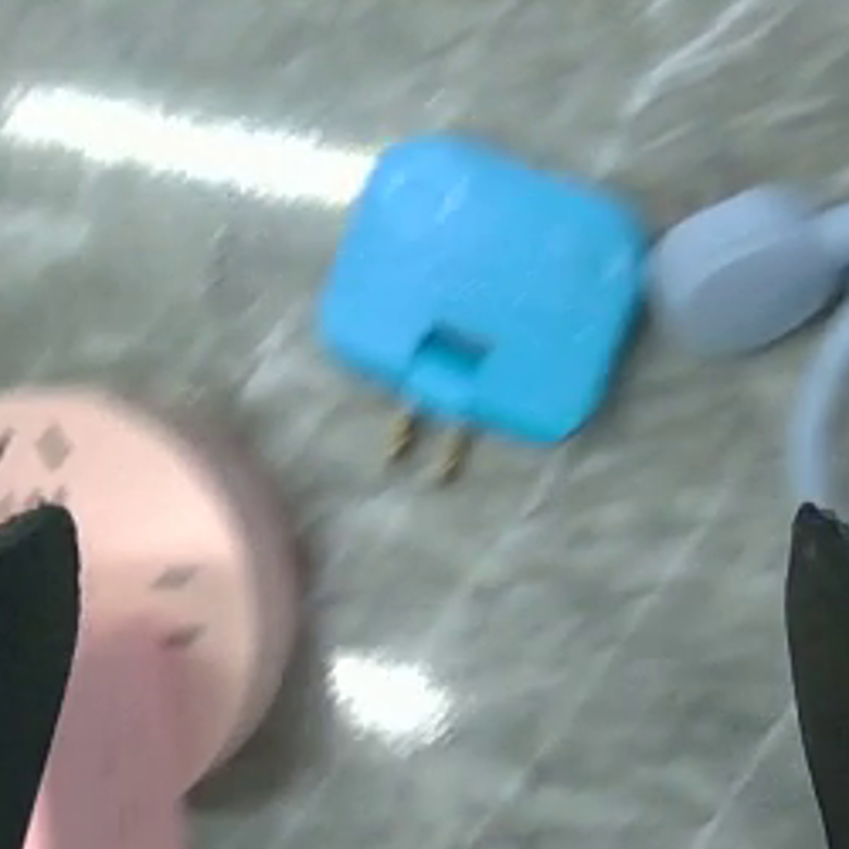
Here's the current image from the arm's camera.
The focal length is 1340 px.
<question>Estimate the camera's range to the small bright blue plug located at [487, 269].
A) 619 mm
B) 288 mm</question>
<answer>B)</answer>
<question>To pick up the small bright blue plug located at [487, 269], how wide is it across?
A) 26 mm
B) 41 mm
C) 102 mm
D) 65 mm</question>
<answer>D)</answer>
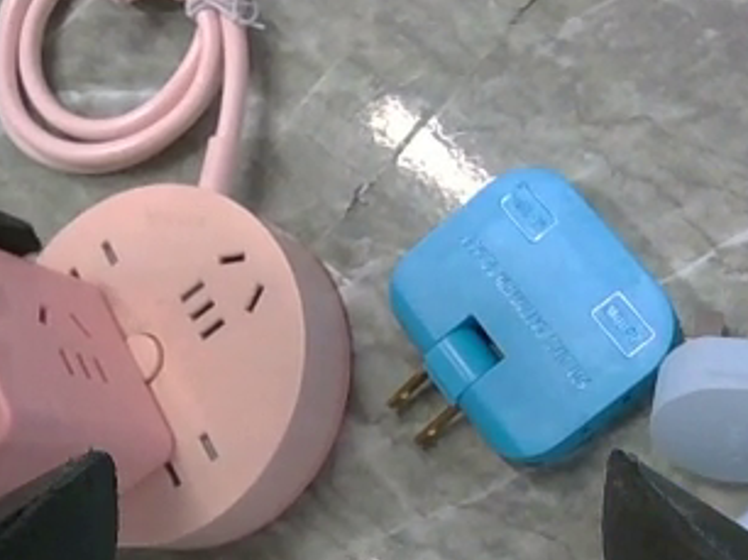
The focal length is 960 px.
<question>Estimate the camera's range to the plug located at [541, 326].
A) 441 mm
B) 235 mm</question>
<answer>B)</answer>
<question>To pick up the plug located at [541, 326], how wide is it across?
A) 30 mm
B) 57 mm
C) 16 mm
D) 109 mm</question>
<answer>B)</answer>
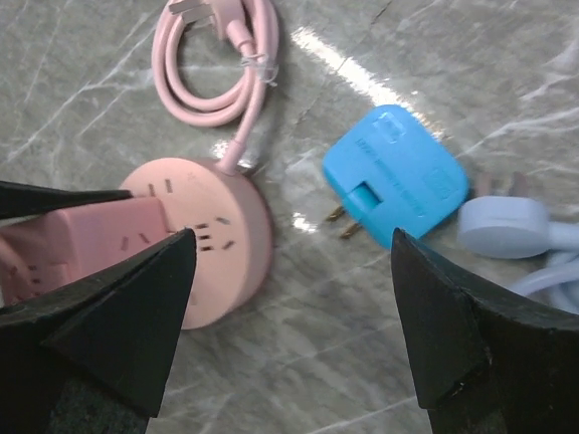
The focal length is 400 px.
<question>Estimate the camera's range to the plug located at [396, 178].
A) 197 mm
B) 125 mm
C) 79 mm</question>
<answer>A)</answer>
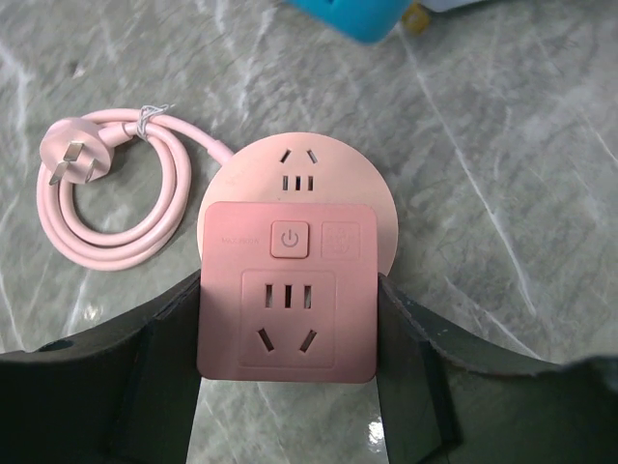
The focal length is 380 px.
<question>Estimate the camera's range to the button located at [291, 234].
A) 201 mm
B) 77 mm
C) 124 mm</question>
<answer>C)</answer>
